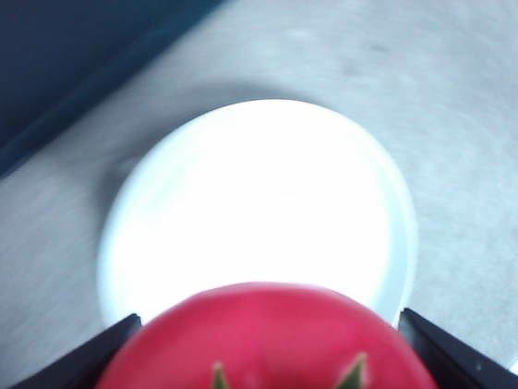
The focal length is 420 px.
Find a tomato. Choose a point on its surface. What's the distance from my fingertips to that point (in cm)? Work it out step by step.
Where the fingertips would meet: at (276, 322), depth ≈ 12.3 cm
Tomato: at (271, 365), depth ≈ 7.8 cm
Forward = object depth - fingertip depth = 7.8 - 12.3 = -4.5 cm
Right of the fingertips ≈ -0.1 cm
Down from the fingertips ≈ -0.3 cm
Straight-line distance = sqrt(forward^2 + right^2 + down^2) = sqrt((-4.5)^2 + (-0.1)^2 + (-0.3)^2) = 4.5 cm
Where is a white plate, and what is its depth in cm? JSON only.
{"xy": [258, 204], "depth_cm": 25.5}
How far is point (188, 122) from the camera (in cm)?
23.2
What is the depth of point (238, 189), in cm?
25.1
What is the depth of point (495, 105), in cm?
29.9
